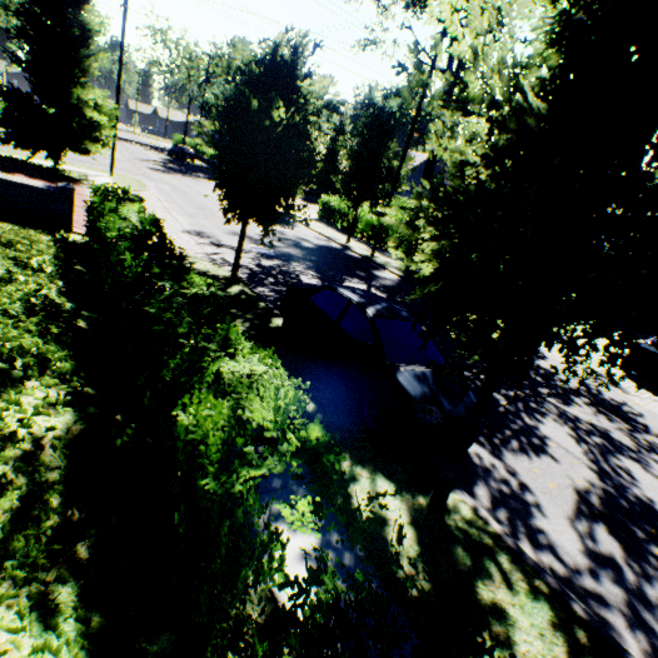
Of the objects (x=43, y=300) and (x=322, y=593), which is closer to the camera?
(x=322, y=593)

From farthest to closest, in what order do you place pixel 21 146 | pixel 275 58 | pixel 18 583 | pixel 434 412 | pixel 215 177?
pixel 21 146
pixel 215 177
pixel 275 58
pixel 434 412
pixel 18 583

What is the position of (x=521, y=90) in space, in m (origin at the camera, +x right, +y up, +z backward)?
(1.72, 2.14, -3.57)

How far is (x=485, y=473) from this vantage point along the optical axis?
6.72 meters

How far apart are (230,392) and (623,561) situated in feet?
19.2

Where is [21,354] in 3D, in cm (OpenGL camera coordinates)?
(-356, -29, -450)

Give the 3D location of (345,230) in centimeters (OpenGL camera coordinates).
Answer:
(112, 679, -2729)

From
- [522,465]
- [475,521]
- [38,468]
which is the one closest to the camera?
[38,468]

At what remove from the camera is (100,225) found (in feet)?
27.5

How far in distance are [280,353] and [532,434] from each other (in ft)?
17.5

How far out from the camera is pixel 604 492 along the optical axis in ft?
23.6

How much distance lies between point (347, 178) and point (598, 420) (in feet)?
53.8

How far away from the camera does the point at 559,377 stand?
12009 mm

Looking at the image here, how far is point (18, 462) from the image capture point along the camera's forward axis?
3.53 m

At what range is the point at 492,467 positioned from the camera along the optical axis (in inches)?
273

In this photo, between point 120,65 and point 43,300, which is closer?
point 43,300

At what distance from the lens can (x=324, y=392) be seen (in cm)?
737

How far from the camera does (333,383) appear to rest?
7756mm

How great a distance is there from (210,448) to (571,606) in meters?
4.43

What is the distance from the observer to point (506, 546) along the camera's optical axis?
17.2 feet

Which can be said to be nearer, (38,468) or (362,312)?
(38,468)

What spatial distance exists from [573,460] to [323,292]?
5727 mm

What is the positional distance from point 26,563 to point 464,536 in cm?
460
